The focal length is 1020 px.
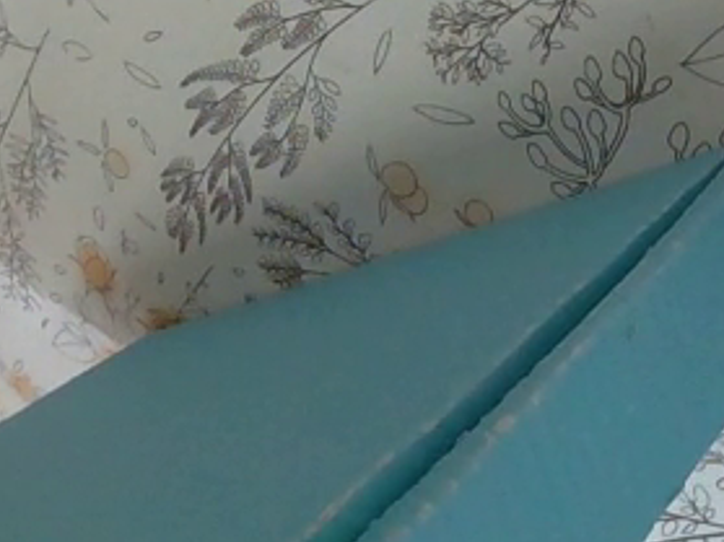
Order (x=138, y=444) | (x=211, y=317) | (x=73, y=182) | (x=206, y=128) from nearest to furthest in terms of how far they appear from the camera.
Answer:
(x=138, y=444), (x=206, y=128), (x=211, y=317), (x=73, y=182)

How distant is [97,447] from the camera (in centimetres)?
18.4

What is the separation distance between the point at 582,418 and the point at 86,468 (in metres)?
0.088

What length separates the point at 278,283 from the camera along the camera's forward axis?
0.272 meters

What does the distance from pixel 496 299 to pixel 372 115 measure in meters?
0.079

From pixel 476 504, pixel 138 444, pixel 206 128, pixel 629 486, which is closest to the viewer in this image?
pixel 476 504

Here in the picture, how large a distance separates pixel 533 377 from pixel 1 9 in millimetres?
220

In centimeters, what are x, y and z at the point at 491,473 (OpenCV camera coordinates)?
(1.4, 2.3, 11.5)

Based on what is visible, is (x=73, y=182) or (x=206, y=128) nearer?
(x=206, y=128)

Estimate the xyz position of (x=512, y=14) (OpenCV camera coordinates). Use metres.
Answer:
(0.028, -0.048, 0.193)

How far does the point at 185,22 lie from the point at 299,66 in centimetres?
3.5

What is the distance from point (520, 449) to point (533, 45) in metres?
0.099

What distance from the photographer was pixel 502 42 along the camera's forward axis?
198 mm

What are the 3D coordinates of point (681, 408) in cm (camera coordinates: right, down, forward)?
(4.5, 2.0, 14.7)

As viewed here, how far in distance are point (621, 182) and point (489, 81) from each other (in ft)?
0.107

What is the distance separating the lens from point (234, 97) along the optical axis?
247 mm

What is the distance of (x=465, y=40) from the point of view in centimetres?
20.2

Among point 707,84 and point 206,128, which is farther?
point 206,128

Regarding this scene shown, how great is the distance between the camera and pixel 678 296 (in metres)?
0.149

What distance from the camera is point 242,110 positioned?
0.248m

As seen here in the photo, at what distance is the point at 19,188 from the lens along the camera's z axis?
1.074ft

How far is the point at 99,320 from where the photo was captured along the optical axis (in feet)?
1.109
